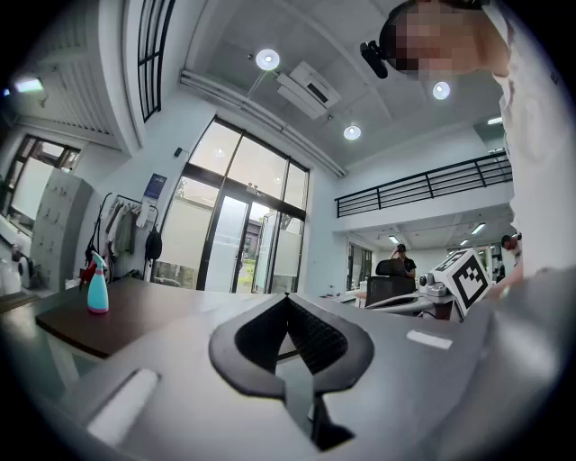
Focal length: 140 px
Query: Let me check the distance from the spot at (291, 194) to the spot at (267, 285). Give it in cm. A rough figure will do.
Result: 265 centimeters.
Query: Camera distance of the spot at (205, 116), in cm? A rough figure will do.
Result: 236 centimeters.
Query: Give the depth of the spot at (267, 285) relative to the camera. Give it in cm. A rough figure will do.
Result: 309 centimeters.
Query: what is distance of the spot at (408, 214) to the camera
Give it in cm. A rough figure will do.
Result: 281 centimeters.
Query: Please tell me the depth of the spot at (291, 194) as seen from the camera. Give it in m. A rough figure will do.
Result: 4.07 meters.
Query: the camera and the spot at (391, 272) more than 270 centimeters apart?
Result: No.
